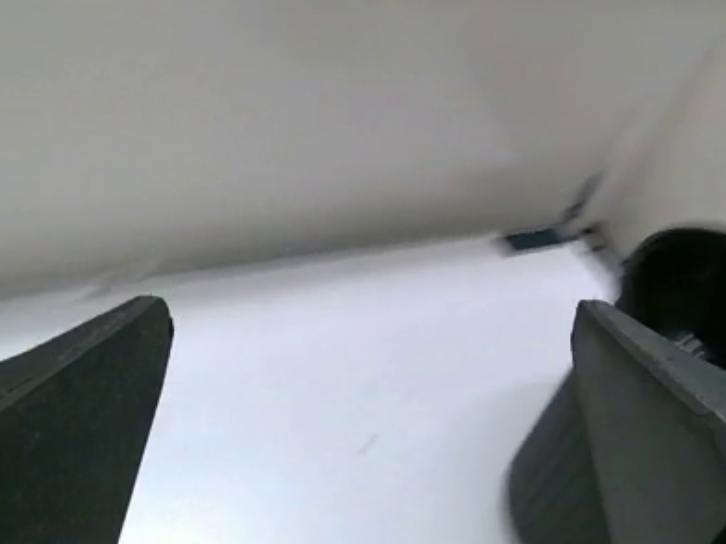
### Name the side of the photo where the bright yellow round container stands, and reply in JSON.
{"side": "right", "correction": "the round container is black, not bright yellow"}

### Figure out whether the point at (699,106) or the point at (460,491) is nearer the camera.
The point at (460,491)

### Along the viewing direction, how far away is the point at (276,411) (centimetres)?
~65.5 cm

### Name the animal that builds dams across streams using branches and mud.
The beaver builds dams from branches and mud.

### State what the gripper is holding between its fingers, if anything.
Nothing between the fingers

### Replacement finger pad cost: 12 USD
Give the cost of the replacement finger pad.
12 USD

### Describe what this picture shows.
Two dark gripper fingers reach over a white surface in front of a pale wall, with a black round container on the right and a small dark item near the back corner.

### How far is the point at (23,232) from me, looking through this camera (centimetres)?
~63.1 cm

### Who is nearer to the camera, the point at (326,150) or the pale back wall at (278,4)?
The pale back wall at (278,4)

